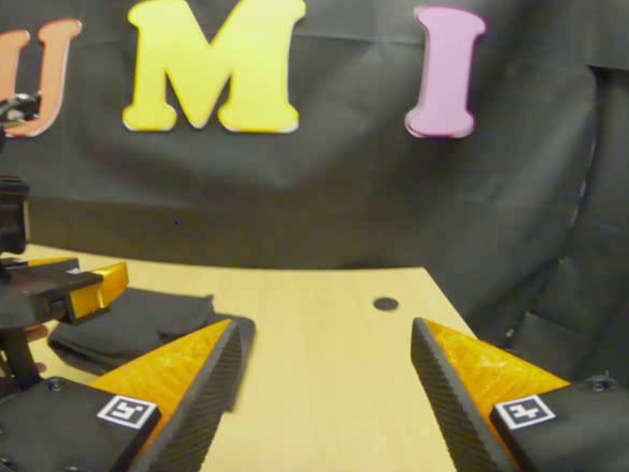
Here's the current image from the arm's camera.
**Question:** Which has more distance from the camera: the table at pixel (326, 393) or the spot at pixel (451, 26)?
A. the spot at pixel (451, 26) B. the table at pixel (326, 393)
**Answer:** A

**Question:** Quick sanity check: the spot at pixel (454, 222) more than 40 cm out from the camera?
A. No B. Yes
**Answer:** B

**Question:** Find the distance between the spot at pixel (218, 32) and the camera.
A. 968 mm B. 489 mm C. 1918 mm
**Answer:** B

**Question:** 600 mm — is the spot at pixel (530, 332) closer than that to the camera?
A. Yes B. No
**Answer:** B

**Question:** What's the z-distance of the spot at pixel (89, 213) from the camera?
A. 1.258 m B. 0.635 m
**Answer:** B

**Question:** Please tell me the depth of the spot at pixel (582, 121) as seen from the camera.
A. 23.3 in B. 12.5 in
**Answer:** A

